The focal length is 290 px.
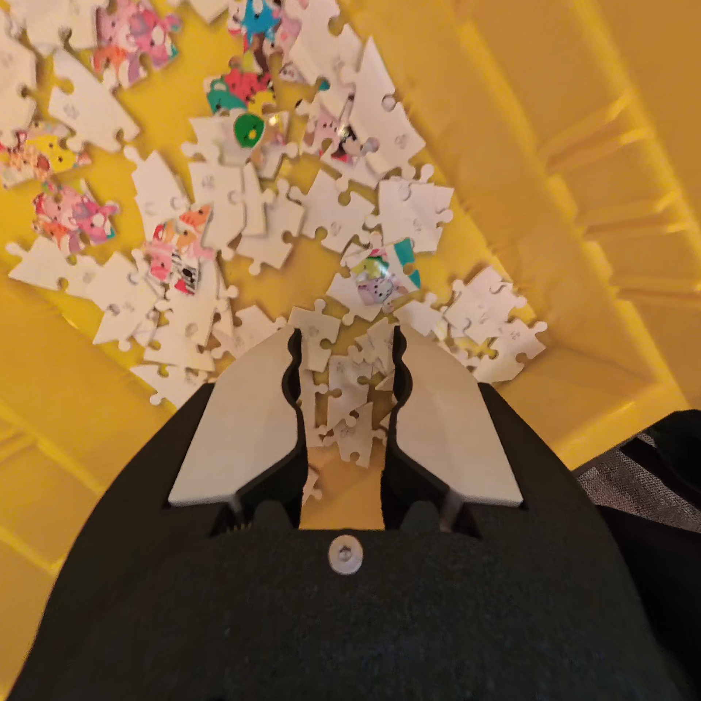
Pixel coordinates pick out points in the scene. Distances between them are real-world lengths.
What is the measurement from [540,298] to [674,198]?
0.070 metres

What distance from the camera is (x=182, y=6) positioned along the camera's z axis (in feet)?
0.371

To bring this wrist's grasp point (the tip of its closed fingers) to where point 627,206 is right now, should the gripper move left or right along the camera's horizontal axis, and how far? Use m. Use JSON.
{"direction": "right", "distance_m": 0.071}

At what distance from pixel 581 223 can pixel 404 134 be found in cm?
7.6

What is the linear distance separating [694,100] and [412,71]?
3.25 inches

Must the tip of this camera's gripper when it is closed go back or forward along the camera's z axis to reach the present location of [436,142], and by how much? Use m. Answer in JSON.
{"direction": "back", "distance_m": 0.026}

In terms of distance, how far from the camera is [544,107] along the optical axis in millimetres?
74

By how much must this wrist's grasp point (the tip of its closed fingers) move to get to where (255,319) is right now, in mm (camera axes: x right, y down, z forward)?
(-45, -5, 1)

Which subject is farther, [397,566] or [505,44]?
[505,44]

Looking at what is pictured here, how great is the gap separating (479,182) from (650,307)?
70mm

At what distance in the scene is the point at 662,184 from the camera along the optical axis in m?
0.064

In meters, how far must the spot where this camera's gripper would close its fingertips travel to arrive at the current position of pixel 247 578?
0.108

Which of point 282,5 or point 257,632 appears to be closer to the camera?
point 257,632

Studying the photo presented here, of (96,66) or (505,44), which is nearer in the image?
(505,44)

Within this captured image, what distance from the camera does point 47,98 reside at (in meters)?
0.121

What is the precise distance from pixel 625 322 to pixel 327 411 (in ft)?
0.426

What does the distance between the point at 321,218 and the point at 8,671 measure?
0.566ft

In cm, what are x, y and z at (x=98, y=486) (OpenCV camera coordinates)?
(-10.1, 5.5, 11.8)

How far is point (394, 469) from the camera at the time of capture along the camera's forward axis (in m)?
0.072

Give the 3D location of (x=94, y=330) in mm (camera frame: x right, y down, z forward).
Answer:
(-130, -10, 150)

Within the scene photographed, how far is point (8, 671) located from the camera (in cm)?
7.9

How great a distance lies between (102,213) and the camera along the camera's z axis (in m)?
0.131

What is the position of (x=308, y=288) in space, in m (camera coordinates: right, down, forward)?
(-0.020, -0.030, 0.141)

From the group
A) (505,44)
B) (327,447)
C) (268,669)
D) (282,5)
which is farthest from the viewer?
(327,447)

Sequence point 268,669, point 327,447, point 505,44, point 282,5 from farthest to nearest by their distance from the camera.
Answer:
point 327,447, point 282,5, point 505,44, point 268,669

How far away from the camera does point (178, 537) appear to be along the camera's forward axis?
0.180ft

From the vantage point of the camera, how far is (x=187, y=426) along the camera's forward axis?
77 millimetres
